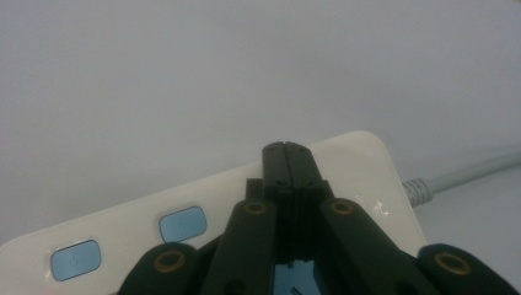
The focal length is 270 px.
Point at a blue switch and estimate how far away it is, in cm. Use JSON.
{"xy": [75, 261], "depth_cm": 10.3}
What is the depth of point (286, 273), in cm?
8.3
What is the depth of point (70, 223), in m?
0.106
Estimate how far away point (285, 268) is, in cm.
8.3
